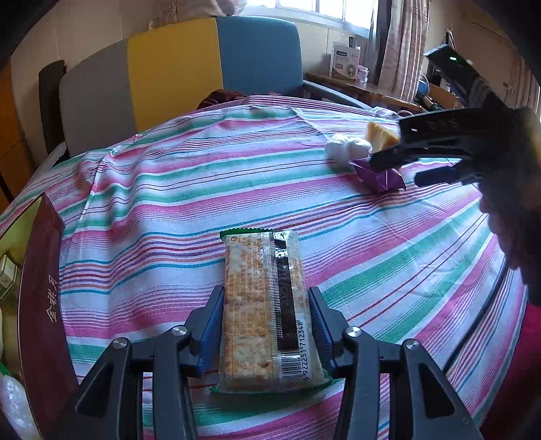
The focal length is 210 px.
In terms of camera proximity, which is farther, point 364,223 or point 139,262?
point 364,223

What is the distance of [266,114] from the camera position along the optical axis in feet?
1.057

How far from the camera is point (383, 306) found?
0.122 m

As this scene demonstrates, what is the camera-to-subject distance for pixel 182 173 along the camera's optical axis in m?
0.215

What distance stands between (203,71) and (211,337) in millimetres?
892

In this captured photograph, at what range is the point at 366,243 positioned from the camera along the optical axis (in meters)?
0.159

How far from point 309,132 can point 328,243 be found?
0.225 meters

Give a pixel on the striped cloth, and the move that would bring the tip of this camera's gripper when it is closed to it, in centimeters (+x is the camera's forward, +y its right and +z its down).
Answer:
[169, 190], offset (6.3, -9.9, -8.2)

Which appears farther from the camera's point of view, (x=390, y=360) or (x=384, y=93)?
(x=384, y=93)

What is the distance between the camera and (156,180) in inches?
7.92

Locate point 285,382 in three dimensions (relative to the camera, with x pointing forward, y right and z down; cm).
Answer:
(7.6, 0.8, 6.5)

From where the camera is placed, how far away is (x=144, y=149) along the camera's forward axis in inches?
10.32

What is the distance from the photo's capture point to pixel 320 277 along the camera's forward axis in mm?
137

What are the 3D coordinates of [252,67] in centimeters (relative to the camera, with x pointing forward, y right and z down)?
(65.0, -5.5, -69.6)

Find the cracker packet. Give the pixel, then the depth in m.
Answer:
(267, 311), 0.099 m

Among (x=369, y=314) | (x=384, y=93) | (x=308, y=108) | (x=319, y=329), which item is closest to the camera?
(x=319, y=329)

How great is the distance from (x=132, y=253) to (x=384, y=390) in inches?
7.90

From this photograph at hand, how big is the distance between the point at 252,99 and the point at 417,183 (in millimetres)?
341

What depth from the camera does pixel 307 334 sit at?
0.092 meters
